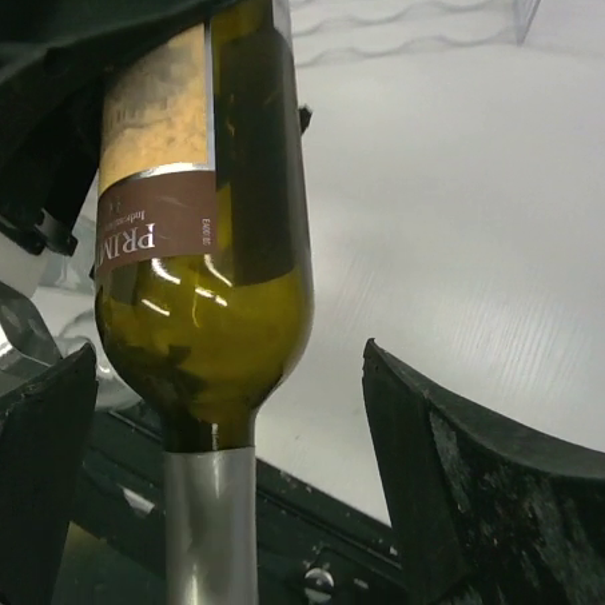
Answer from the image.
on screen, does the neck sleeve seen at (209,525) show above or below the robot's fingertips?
The neck sleeve seen at (209,525) appears below the robot's fingertips in the frame.
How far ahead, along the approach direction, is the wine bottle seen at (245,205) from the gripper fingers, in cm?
Roughly 3.9 centimetres ahead of the tips.
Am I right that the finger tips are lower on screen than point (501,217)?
Yes.
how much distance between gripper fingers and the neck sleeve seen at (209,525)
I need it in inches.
approx 1.9 inches
